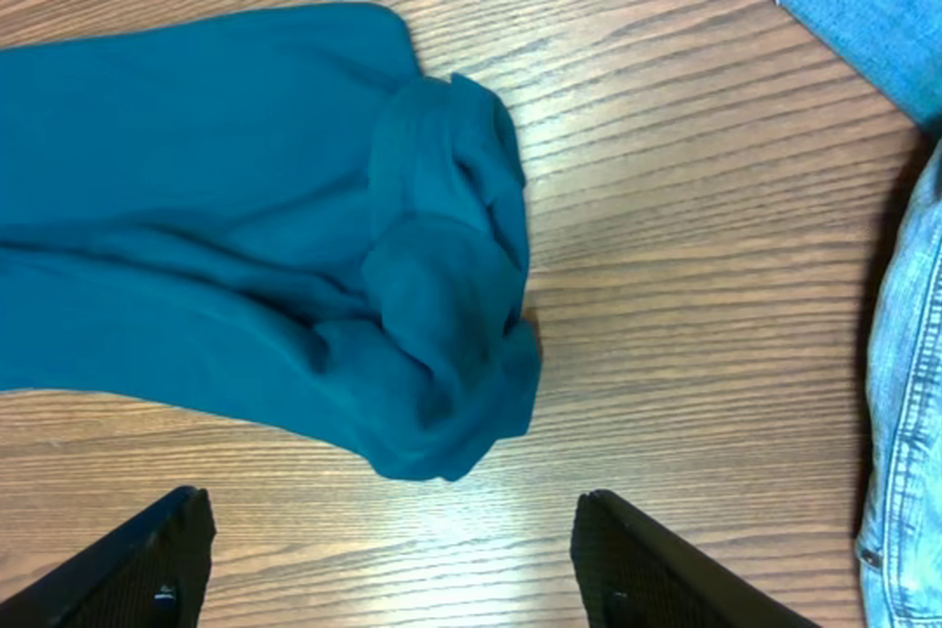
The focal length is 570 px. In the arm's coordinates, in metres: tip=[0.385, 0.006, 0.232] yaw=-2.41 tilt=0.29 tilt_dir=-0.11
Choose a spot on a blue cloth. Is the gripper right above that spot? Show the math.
Blue cloth: pixel (890, 35)
Where the gripper would land: (470, 298)
Error right in the picture ~ 0.185 m
Error up in the picture ~ 0.124 m
Picture right, in the arm's axes = (cos(yaw), sin(yaw)) = (cos(-2.41), sin(-2.41)) = (-0.744, -0.668)
Picture up, in the arm's axes = (-sin(yaw), cos(yaw)) = (0.668, -0.744)
Move = error right * picture right + error up * picture up = 0.185 * (-0.744, -0.668) + 0.124 * (0.668, -0.744) = (-0.055, -0.216) m
Target = tip + move = (0.385, 0.006) + (-0.055, -0.216) = (0.330, -0.210) m
Distance to move = sqrt((-0.055)**2 + (-0.216)**2) = 0.223 m
Lined up (within 0.02 m)? 0.223 >= 0.02, so no
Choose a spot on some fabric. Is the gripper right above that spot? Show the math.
Fabric: pixel (184, 215)
Where the gripper would land: (470, 298)
Error right in the picture ~ -0.182 m
Error up in the picture ~ 0.038 m
Picture right, in the arm's axes = (cos(yaw), sin(yaw)) = (cos(-2.41), sin(-2.41)) = (-0.744, -0.668)
Picture up, in the arm's axes = (-sin(yaw), cos(yaw)) = (0.668, -0.744)
Move = error right * picture right + error up * picture up = -0.182 * (-0.744, -0.668) + 0.038 * (0.668, -0.744) = (0.161, 0.093) m
Target = tip + move = (0.385, 0.006) + (0.161, 0.093) = (0.546, 0.099) m
Distance to move = sqrt(0.161**2 + 0.093**2) = 0.186 m
Lined up (within 0.02 m)? 0.186 >= 0.02, so no
